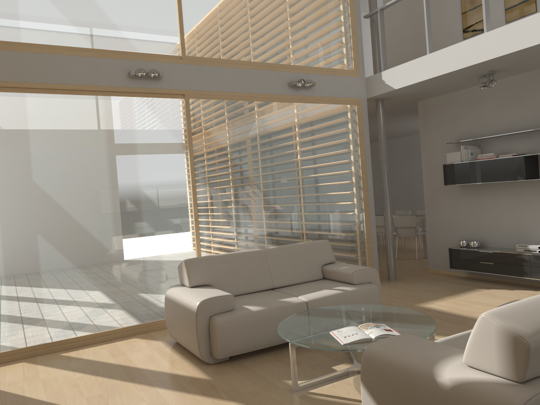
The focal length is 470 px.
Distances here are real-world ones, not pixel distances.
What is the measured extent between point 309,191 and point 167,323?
2.61 m

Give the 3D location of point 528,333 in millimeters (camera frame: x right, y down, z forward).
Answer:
(1043, 530, 1890)

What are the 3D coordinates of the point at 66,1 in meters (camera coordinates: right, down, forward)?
(-2.10, -2.08, 4.84)

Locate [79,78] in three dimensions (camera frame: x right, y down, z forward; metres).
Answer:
(-1.98, -1.28, 4.86)

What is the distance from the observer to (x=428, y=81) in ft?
19.5

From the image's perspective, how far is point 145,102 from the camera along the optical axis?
5223 millimetres

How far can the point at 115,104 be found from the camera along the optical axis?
506cm

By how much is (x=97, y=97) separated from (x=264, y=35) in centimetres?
227

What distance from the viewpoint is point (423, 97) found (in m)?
7.08

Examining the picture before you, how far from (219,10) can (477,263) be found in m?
4.70

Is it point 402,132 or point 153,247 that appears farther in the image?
point 402,132

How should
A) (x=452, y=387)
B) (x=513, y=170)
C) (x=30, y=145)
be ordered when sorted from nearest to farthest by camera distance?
(x=452, y=387), (x=30, y=145), (x=513, y=170)

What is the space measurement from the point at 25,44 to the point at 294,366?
3992mm

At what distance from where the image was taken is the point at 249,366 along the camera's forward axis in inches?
154

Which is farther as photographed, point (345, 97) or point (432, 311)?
point (345, 97)

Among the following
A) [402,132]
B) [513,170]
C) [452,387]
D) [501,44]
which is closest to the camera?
[452,387]

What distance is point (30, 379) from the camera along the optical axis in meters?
3.97

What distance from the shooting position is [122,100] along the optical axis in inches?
201

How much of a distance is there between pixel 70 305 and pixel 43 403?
1.45 m

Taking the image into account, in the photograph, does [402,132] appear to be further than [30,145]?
Yes

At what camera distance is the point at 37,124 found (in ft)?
15.4

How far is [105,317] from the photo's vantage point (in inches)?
195

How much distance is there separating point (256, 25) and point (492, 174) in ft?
11.8
